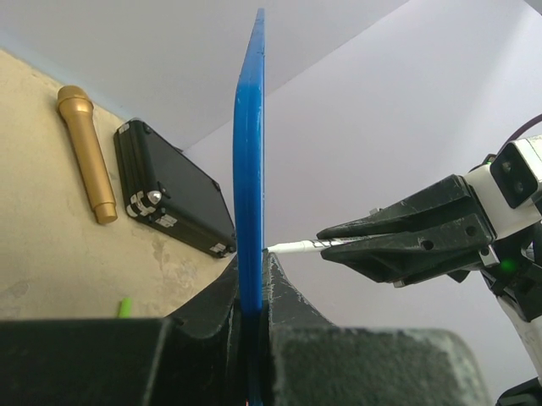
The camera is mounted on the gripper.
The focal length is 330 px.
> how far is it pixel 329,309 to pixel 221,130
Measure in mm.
578
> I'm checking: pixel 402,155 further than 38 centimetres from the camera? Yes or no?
Yes
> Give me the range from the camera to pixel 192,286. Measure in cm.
59.2
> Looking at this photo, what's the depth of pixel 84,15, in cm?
51.0
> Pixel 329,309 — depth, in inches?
30.9
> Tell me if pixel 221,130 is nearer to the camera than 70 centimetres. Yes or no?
No
